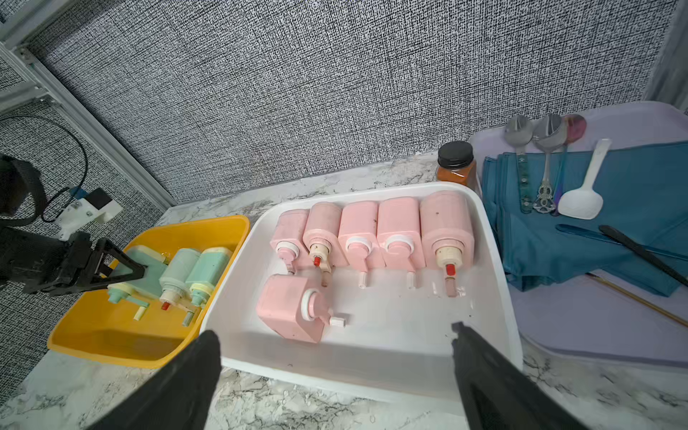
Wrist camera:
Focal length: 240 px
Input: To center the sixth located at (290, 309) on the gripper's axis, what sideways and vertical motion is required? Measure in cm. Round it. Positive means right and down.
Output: [-5, 14]
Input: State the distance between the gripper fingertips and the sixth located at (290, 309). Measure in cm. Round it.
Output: 20
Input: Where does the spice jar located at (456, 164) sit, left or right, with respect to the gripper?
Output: right
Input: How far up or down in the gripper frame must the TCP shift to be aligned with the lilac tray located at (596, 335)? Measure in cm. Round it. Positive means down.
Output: 12
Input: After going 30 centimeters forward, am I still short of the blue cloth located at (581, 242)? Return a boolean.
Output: false
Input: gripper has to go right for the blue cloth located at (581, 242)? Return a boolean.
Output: true
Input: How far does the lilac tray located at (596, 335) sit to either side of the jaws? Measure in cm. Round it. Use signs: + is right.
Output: 25
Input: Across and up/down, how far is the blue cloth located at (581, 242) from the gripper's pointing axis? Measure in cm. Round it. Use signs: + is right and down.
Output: [29, 7]
